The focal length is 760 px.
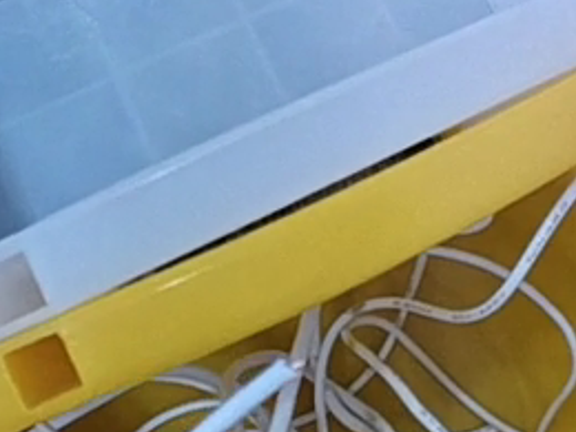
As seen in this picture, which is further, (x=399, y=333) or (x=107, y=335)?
(x=399, y=333)

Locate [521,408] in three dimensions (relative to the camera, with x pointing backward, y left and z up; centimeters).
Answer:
(-17.0, -5.6, -4.5)

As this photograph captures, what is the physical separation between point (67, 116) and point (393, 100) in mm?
89

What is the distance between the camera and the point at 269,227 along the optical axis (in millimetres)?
84

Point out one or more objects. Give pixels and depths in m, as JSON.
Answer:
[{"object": "white bin", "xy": [129, 27], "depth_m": 0.158}]

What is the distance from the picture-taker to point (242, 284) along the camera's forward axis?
83mm

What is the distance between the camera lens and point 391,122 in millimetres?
88

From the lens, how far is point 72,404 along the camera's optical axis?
78 mm

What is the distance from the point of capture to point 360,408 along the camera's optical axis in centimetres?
16.0

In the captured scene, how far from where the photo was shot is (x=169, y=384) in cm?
15.4

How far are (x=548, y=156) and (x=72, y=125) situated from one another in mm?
102

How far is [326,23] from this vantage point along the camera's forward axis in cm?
16.6

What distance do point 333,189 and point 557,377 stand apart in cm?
11.2

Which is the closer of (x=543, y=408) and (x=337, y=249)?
(x=337, y=249)

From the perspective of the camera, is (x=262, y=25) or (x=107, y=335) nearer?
(x=107, y=335)

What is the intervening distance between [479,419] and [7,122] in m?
0.12

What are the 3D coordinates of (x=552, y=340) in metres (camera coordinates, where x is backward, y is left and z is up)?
(-0.173, -0.063, -0.029)

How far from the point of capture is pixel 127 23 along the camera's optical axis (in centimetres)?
15.8
